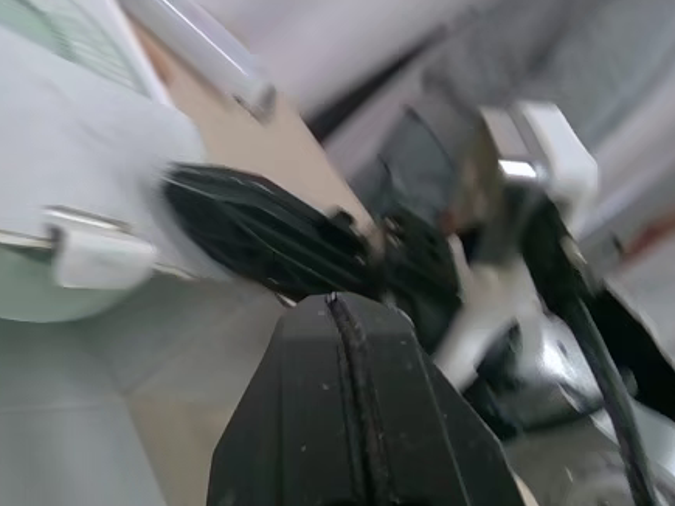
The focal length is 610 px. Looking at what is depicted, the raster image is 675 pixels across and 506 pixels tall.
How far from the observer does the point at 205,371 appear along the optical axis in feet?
0.806

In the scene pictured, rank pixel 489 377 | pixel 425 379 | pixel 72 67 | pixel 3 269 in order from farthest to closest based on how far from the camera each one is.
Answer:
pixel 489 377 > pixel 72 67 > pixel 3 269 > pixel 425 379

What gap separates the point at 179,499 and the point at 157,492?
0.42 inches

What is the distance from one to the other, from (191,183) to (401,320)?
0.129 metres

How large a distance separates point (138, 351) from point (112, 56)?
11.2 cm

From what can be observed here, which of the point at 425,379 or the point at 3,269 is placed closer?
the point at 425,379

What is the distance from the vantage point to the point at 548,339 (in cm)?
23.1

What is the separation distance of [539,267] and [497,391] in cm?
7.0

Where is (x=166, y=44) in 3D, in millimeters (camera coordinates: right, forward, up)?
(-154, 551, 187)

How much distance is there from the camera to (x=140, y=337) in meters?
0.236

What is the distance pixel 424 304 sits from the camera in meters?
0.211

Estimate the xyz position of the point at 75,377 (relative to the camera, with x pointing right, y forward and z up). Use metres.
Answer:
(-0.098, 0.224, -0.047)

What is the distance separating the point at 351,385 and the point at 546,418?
19.4cm

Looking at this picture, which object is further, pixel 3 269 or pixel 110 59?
pixel 110 59

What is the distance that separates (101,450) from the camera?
21.2cm

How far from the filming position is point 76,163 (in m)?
0.157

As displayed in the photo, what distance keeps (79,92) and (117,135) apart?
1.7 centimetres

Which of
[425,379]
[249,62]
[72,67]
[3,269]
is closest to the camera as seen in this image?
[425,379]

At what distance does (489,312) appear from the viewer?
21.3 cm

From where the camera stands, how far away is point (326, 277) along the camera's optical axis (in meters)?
0.205

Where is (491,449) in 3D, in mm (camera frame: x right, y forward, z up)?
(16, 66, -21)

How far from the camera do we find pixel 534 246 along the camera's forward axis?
0.188 m
